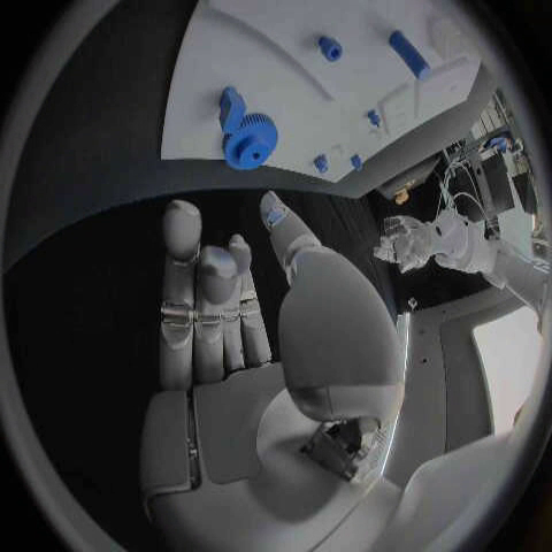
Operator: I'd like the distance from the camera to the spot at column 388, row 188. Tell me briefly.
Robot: About 1089 mm.
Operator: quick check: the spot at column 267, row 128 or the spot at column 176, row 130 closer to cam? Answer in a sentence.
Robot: The spot at column 176, row 130 is closer.
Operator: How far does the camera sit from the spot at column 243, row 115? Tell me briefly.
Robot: About 88 mm.
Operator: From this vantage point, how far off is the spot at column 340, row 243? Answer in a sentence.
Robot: That's 1174 mm.
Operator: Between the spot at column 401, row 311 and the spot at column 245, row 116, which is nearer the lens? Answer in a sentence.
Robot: The nearer one is the spot at column 245, row 116.
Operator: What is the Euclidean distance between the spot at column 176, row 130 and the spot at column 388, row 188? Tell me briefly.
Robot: Looks like 1604 mm.
